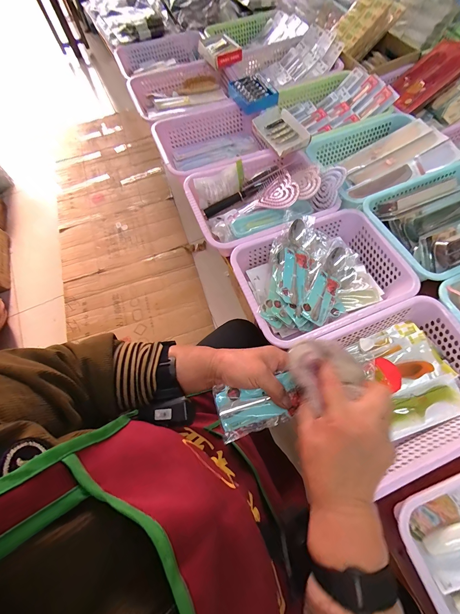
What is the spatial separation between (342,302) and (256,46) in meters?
1.14

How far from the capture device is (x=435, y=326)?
1.650ft

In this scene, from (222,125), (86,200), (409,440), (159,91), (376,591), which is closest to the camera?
(376,591)

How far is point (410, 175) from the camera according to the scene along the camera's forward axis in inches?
26.13

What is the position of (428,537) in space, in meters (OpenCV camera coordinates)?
(0.308, 0.357, 0.396)

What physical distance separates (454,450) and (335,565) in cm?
31.4

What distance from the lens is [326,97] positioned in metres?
0.82

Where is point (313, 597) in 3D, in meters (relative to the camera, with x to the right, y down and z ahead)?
(0.074, 0.256, 0.225)

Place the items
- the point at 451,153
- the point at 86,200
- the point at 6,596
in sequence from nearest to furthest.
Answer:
the point at 6,596 → the point at 451,153 → the point at 86,200

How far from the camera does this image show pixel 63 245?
48.61 inches

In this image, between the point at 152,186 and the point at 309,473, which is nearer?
the point at 309,473

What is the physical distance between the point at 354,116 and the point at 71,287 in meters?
1.25

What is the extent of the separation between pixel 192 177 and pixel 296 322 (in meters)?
0.44

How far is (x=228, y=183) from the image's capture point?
26.35 inches

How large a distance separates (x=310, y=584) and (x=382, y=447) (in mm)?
141

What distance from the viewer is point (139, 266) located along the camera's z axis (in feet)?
3.83

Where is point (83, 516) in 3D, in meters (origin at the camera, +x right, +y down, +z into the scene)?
(-0.085, 0.121, 0.148)

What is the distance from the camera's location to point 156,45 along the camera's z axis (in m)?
0.99

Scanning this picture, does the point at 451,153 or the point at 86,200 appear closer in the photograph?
the point at 451,153

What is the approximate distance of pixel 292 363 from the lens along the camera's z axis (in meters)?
0.31

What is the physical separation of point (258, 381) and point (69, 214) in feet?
4.61

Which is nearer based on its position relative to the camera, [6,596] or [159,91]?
[6,596]

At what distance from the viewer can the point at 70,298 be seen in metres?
1.12
